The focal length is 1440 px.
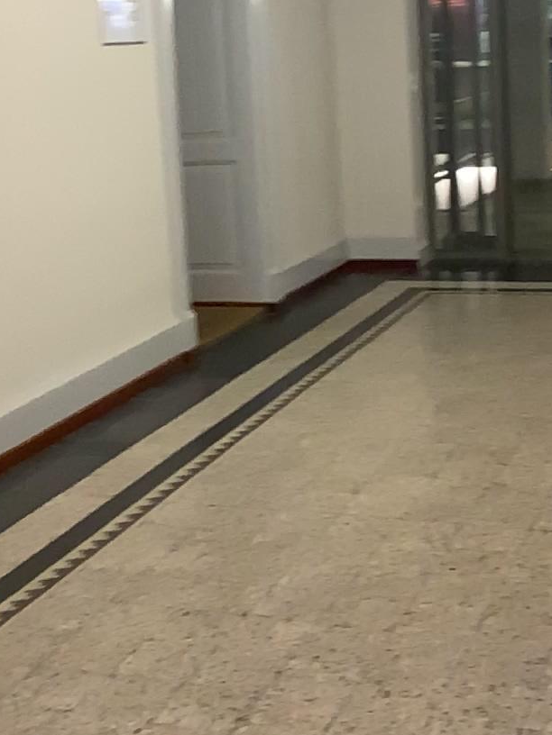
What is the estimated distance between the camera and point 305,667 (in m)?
3.56

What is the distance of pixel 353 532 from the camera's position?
4.41m

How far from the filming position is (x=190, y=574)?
416 cm

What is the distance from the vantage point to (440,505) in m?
4.60
